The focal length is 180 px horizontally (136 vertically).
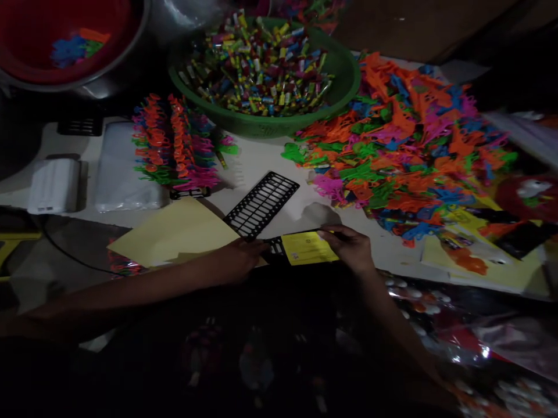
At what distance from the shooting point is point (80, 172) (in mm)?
324

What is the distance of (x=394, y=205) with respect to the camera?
408 mm

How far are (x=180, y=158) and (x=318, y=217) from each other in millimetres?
314

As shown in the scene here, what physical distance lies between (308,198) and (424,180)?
262 millimetres

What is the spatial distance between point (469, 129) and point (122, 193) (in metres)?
0.816

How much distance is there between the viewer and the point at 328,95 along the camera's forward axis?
0.444 metres

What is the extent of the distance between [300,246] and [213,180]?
0.235 meters

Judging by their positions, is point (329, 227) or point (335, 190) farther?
point (335, 190)

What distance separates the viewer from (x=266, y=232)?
0.385m

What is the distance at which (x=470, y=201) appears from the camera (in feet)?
1.638

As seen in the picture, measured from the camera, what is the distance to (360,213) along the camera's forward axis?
0.446 m

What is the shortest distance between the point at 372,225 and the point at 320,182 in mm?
169

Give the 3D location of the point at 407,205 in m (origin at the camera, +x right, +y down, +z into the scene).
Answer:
(0.247, -0.009, 0.416)

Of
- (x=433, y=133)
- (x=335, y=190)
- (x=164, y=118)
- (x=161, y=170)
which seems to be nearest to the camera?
(x=161, y=170)

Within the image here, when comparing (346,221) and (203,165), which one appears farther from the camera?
(346,221)

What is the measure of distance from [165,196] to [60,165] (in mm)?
216

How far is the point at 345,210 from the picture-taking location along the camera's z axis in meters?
0.440

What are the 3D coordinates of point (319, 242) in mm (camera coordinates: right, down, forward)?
(74, 87, 374)

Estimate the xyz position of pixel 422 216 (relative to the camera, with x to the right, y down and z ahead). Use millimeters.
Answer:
(291, 21, 440)

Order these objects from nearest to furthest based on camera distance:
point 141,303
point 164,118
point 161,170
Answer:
point 141,303, point 161,170, point 164,118

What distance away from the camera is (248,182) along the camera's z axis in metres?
0.411

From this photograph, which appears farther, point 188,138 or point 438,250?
point 438,250

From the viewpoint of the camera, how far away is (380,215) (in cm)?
43.5
